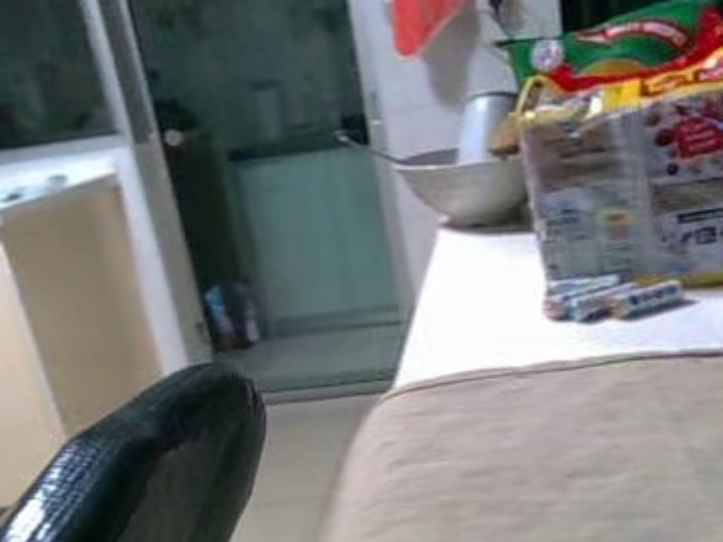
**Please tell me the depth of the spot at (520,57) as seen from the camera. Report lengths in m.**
0.601 m

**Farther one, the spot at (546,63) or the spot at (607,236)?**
the spot at (546,63)

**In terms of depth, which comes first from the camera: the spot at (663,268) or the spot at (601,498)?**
the spot at (601,498)

